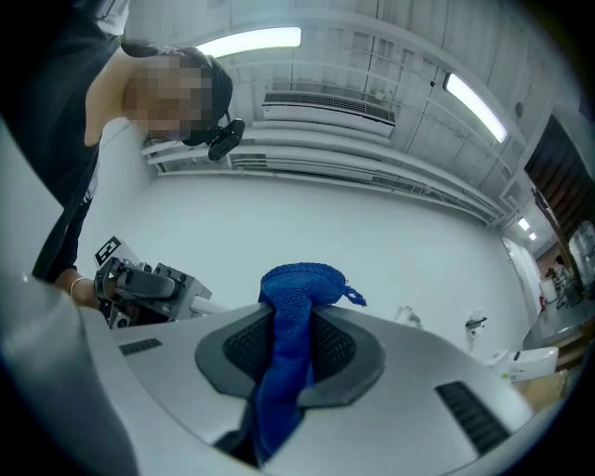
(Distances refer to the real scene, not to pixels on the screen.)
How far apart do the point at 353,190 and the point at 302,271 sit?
1.65 meters

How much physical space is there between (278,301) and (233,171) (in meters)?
1.76

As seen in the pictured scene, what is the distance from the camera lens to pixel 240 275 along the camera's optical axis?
0.87 meters

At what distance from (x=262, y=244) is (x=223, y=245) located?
0.30 m

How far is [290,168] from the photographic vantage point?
5.005 feet

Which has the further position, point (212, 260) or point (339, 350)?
point (212, 260)

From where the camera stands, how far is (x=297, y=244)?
1042mm

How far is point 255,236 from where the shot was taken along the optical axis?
1069 mm

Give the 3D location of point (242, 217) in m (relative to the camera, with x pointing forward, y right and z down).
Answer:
(1.190, -0.462, -0.154)

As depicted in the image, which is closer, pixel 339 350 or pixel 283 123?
pixel 339 350

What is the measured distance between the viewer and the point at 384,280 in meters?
0.88

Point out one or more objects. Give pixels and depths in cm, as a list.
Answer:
- cloth [297,284]: 9.2 cm

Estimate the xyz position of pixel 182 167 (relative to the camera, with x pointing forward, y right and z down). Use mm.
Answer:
(1785, -1806, -1077)

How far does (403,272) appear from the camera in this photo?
915 millimetres

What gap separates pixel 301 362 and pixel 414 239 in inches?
61.42

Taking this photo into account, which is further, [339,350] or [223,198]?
[223,198]

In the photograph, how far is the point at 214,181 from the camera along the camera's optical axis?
5.009 feet

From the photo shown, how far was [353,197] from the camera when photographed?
1.43 meters
